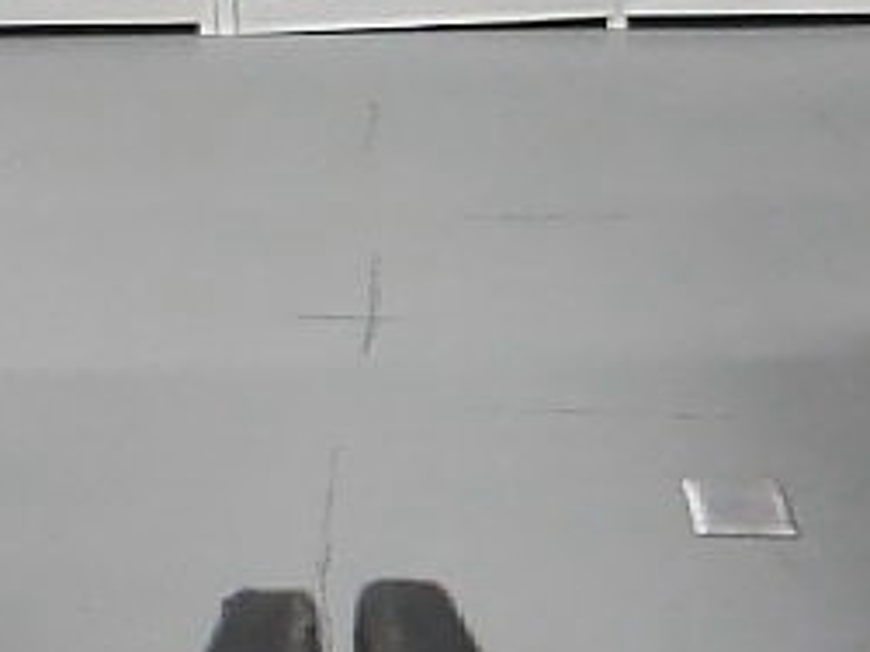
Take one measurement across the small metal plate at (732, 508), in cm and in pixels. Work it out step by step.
Real span ≈ 11.3 cm
Edge pixels: (688, 508), (788, 508)
Span in the image = 788 - 688 = 100 px
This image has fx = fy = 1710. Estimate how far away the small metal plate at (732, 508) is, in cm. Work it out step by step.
Depth = focal length × real span / span in the image = 1710 × 11.3 / 100 = 193.2 cm
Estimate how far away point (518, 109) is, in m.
3.38
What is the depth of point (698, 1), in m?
3.85
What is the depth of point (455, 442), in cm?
213.7
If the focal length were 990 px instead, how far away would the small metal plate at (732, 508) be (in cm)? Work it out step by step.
Depth = focal length × real span / span in the image = 990 × 11.3 / 100 = 111.9 cm
